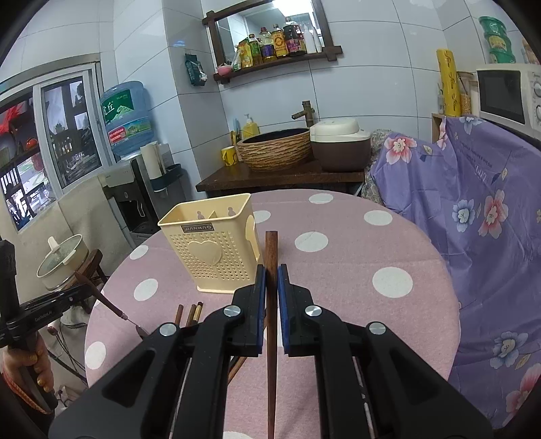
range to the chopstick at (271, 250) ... 5.3 inches
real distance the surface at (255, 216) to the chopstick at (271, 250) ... 17.4 inches
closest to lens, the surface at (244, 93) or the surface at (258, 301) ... the surface at (258, 301)
